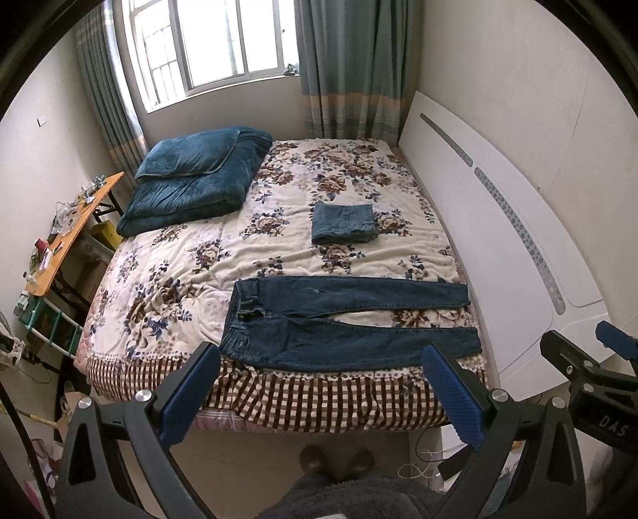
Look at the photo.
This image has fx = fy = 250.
Q1. Which of the spot at x=188, y=228 or the spot at x=355, y=164 is the shorter distance from the camera?
A1. The spot at x=188, y=228.

Q2. Report the depth value at the floral bed located at x=179, y=280.
A2. 0.890 m.

Q3. What distance is the spot at x=438, y=120 from the camera at?
A3. 1.066 m.

Q4. How far does the spot at x=188, y=228 sit from the floral bed located at x=179, y=280?
A4. 0.336 m.

Q5. Tell me the distance between the camera and the spot at x=187, y=290.
A5. 0.863 m.

Q6. Tell me which of the spot at x=491, y=274 and the spot at x=380, y=420 is more distant from the lens.
A6. The spot at x=491, y=274.

Q7. distance from camera to the spot at x=468, y=185?
A7. 0.878 m.

